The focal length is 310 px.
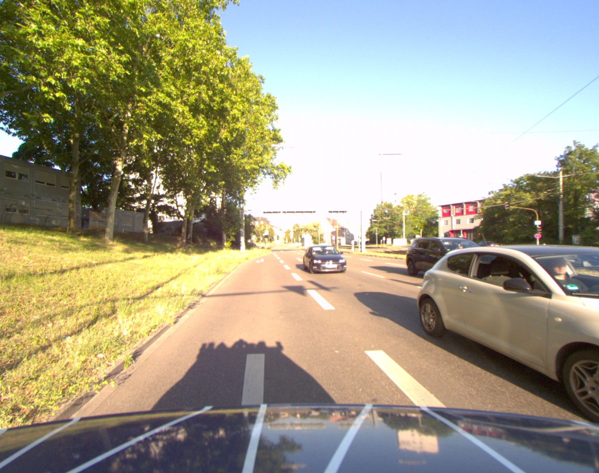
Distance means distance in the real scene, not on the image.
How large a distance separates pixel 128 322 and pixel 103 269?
677 centimetres

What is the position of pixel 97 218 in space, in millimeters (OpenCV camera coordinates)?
(-21516, -1938, 30655)

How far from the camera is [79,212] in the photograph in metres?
29.5

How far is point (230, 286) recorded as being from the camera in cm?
1251

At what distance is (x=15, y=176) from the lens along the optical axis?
25322 millimetres

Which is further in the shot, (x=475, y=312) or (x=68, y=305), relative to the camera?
(x=68, y=305)

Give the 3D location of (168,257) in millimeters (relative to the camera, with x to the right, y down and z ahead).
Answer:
(-9605, 1516, 21454)

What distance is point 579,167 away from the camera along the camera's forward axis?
158ft

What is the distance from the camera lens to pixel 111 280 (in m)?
9.86

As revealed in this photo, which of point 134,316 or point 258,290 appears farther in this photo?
point 258,290

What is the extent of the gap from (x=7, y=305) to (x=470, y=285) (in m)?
8.33

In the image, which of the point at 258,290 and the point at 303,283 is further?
the point at 303,283

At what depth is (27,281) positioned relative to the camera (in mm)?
7422

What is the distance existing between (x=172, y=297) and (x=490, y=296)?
7.45 meters

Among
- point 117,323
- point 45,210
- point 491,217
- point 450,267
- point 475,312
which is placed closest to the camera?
point 475,312

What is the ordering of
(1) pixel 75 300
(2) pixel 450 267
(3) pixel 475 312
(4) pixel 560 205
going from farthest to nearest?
(4) pixel 560 205, (1) pixel 75 300, (2) pixel 450 267, (3) pixel 475 312

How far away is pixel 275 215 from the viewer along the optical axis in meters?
42.1

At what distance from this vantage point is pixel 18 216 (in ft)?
77.9

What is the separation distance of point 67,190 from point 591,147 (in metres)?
64.2

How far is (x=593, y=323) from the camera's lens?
2.90 metres

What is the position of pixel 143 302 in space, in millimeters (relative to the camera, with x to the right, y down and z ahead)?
(-4522, 1888, 8392)

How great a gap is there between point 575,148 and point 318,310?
56.0 m

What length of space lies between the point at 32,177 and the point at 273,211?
26.0 metres
